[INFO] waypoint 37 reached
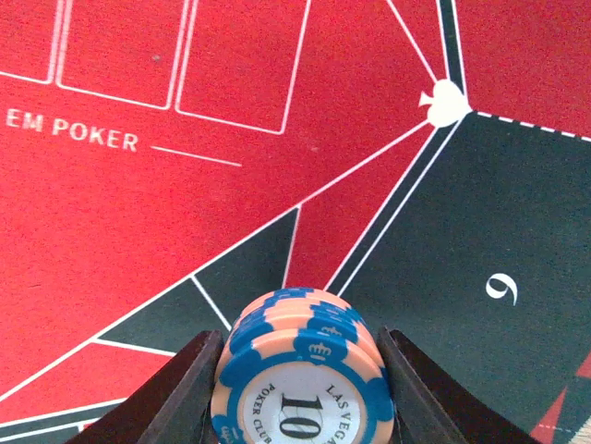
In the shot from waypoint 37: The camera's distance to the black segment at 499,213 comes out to 124 mm.
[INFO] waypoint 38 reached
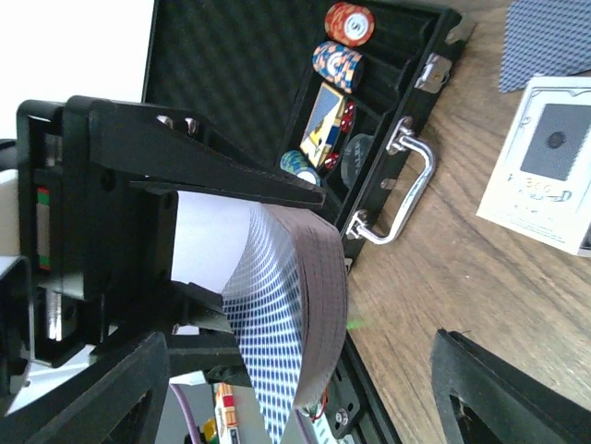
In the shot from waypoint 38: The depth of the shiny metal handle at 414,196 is 313 mm.
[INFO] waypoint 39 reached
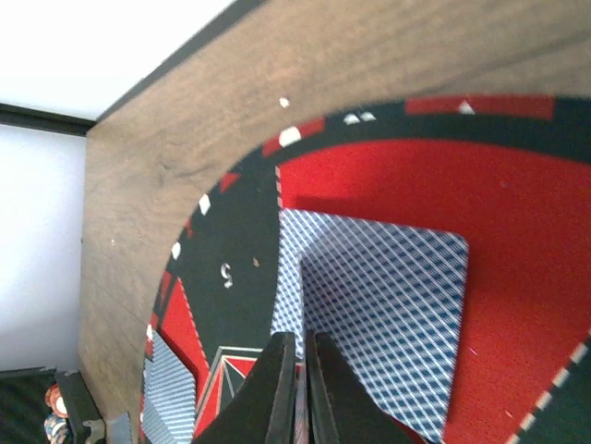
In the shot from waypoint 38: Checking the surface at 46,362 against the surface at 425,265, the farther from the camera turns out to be the surface at 425,265.
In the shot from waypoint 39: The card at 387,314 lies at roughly 120 mm from the camera.
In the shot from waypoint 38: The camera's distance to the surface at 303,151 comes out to 490 mm.
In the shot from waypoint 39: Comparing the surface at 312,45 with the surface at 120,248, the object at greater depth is the surface at 120,248.
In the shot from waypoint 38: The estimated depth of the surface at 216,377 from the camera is 359 mm.
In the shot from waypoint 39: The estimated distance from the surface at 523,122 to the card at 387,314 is 69 mm.
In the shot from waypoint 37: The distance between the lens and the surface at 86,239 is 117 mm.
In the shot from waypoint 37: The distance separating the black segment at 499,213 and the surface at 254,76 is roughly 95 mm.
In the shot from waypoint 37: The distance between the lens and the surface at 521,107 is 121 mm.
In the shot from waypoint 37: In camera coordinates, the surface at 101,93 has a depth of 113 mm.
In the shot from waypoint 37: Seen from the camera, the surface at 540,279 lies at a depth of 127 mm.
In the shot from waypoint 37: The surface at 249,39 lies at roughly 114 mm from the camera.
